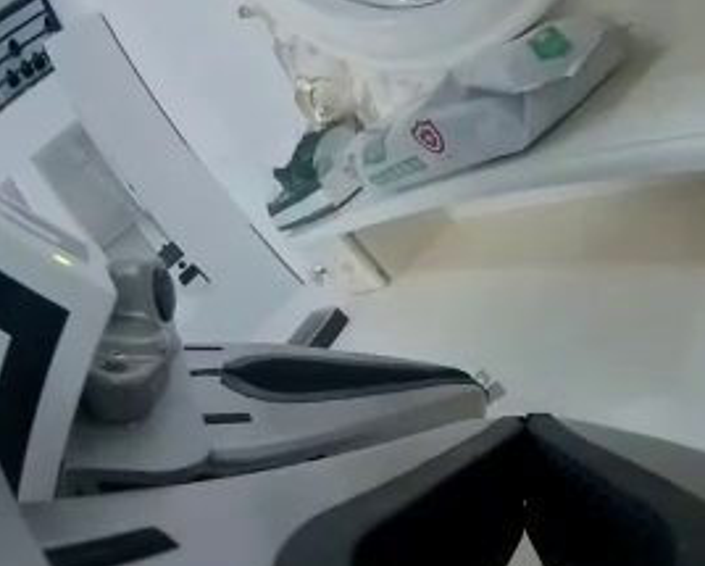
Query: how far away is pixel (x=390, y=190) from the camera in this shot
1: 163 millimeters 2: 290 millimeters
Result: 2: 290 millimeters
Query: Distance from camera to pixel (x=167, y=222): does it exceed 700 millimeters?
1: Yes 2: No
Result: 1: Yes
Query: Give an estimate of the distance between pixel (x=167, y=222) and pixel (x=637, y=209).
1: 3247 millimeters 2: 1702 millimeters 3: 6194 millimeters 4: 892 millimeters
Result: 2: 1702 millimeters
Query: Measure how far pixel (x=601, y=493) and pixel (x=280, y=454) are from each other.
1: 74 millimeters 2: 16 millimeters 3: 34 millimeters
Result: 1: 74 millimeters
Query: How much distance lies between pixel (x=703, y=3) and pixel (x=390, y=190), point to point?
1: 235 millimeters 2: 364 millimeters 3: 562 millimeters
Result: 1: 235 millimeters
Query: How far into the scene is pixel (x=280, y=454), counting from the camera?
1: 103 millimeters 2: 193 millimeters
Result: 1: 103 millimeters
